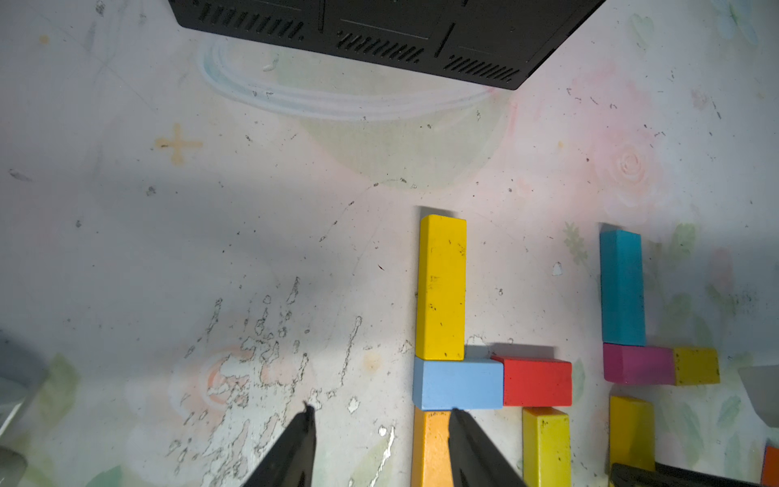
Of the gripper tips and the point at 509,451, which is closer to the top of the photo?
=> the gripper tips
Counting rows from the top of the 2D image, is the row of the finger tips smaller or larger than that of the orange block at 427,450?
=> smaller
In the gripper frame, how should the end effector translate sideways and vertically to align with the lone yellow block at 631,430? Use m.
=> right 0.193 meters; down 0.120 meters
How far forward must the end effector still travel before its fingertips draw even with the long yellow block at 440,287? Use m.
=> 0.090 meters
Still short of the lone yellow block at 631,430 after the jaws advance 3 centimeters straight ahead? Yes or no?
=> yes
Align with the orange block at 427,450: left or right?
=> right
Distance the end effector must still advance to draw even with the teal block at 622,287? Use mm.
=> 128 millimeters
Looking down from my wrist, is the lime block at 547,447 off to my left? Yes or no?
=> no
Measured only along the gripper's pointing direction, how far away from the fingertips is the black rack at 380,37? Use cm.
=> 15.9 centimeters
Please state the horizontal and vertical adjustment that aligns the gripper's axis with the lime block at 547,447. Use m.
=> right 0.115 meters; down 0.110 meters
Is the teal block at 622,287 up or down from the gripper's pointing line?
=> down
